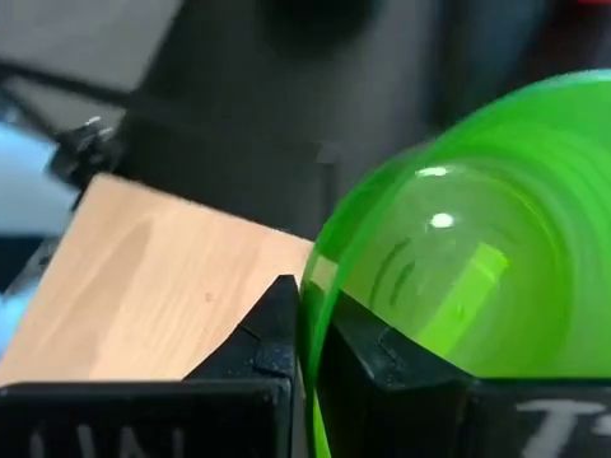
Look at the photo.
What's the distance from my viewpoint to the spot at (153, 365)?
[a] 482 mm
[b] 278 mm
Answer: b
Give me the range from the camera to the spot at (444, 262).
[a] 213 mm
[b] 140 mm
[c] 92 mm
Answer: b
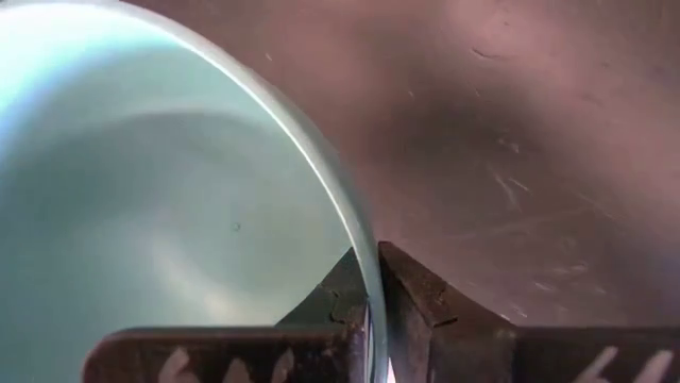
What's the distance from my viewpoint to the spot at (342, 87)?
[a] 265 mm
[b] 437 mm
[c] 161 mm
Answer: a
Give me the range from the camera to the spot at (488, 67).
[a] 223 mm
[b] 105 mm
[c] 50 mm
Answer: a
